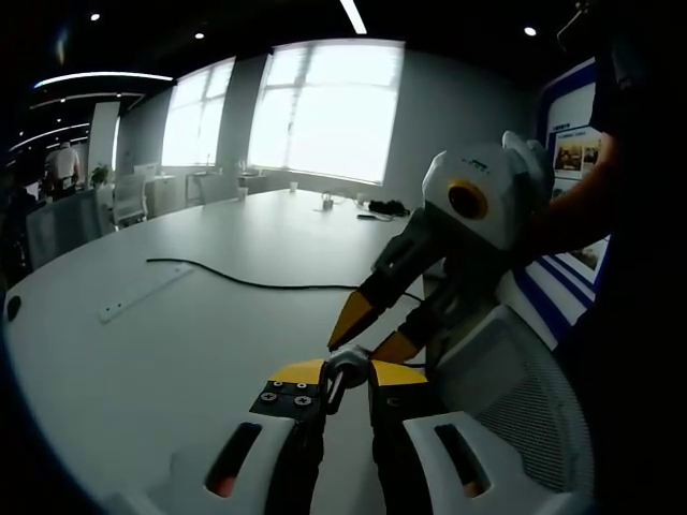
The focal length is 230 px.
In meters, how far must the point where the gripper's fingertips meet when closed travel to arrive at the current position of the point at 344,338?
0.053

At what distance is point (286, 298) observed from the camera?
18.69 inches

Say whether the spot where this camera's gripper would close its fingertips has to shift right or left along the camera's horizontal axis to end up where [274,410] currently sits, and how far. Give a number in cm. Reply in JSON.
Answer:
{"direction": "left", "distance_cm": 3.0}

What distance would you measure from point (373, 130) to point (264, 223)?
76.18 inches

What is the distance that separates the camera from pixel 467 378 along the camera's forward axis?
275 millimetres

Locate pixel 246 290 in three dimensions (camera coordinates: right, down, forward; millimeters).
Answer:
(-225, 66, 470)

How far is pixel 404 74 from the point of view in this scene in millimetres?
1822

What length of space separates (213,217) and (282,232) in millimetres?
388

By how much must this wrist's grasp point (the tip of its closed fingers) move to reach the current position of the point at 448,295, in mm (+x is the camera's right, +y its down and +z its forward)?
(67, -34, 32)

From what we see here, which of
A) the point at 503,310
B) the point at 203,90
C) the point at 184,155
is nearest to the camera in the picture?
the point at 503,310

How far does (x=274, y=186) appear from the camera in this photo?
278.1 centimetres

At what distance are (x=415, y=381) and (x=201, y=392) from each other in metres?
0.296

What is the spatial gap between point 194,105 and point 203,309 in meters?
4.506

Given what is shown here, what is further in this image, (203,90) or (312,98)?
(203,90)

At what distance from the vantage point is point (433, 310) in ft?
0.484

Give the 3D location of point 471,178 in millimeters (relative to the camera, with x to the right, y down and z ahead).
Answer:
(72, -47, 111)

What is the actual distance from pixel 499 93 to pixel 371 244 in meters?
2.415

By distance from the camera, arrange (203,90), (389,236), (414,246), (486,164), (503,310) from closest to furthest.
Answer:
1. (486,164)
2. (414,246)
3. (503,310)
4. (389,236)
5. (203,90)

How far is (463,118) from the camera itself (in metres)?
1.805

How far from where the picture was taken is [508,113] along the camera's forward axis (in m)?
1.583

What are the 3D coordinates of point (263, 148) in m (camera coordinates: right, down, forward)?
(-1.146, -1.534, 2.696)

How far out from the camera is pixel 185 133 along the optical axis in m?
2.938

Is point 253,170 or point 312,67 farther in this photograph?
point 253,170

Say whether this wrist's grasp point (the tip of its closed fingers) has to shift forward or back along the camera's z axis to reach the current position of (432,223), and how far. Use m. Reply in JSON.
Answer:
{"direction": "forward", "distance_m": 0.058}

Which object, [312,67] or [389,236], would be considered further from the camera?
[312,67]

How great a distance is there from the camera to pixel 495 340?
0.262 meters

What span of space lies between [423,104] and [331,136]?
113.2cm
